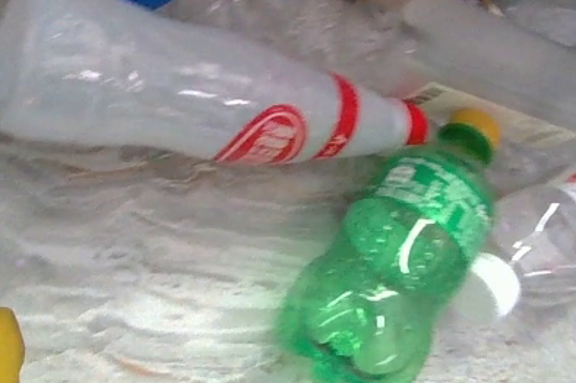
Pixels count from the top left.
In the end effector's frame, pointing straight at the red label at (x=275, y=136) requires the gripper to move down.
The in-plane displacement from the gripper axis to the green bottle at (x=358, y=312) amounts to 21mm right and 89mm down.
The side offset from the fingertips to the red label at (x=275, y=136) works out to 11mm left.
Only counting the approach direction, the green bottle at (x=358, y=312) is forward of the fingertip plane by 99mm.
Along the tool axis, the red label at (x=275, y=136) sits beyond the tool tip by 137mm.
